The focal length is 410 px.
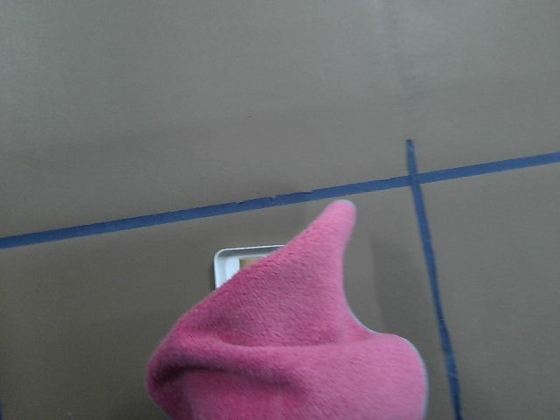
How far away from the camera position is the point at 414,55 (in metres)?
0.394

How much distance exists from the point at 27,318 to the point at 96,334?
62 millimetres

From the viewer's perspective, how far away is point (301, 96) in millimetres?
385

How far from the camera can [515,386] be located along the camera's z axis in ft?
1.236

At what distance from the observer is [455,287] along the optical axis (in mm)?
380

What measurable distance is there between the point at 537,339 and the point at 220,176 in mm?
334

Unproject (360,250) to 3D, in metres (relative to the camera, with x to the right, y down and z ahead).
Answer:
(0.075, 0.036, 0.378)

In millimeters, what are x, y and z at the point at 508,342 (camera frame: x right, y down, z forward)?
(213, 122, 379)

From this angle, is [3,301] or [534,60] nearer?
[3,301]

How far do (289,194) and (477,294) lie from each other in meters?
0.199

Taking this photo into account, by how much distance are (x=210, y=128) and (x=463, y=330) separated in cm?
30.1

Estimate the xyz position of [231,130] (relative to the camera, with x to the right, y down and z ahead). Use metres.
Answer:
(-0.046, -0.076, 0.379)

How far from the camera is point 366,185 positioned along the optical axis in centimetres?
38.3

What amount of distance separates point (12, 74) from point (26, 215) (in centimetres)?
13.1

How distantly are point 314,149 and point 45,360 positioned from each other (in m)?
0.306

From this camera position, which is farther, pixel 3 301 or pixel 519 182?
pixel 519 182

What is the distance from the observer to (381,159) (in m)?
0.385

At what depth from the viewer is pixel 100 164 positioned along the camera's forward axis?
0.371 m

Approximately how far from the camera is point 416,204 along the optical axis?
38.4cm

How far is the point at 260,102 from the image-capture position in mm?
383
